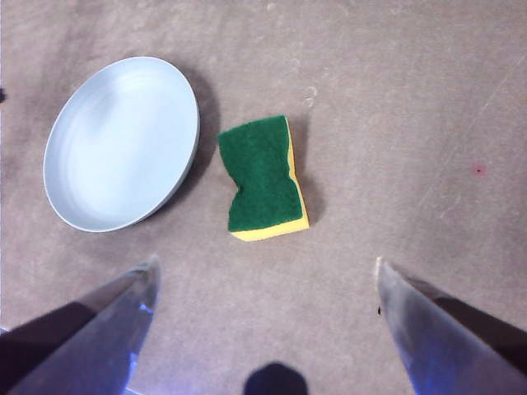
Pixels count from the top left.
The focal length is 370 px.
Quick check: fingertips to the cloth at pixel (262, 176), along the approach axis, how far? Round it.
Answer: Around 19 cm to go.
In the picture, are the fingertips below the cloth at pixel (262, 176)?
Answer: Yep.
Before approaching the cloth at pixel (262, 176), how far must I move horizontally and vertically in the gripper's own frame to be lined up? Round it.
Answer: Shift 1 cm to the left and 3 cm down.
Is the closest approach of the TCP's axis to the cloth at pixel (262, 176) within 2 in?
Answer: yep
